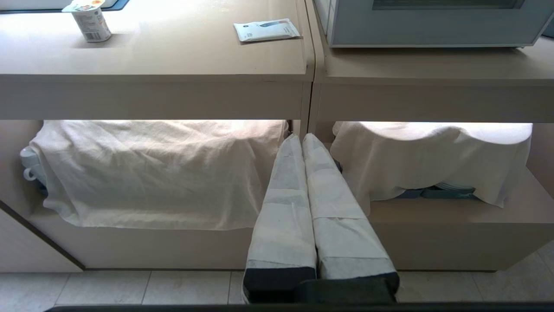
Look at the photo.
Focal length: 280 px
| viewer distance to the spot at pixel (218,92) | 50 cm |
| the spot at pixel (397,124) depth from viewpoint | 77 cm |
| depth to the spot at pixel (102,134) | 81 cm |
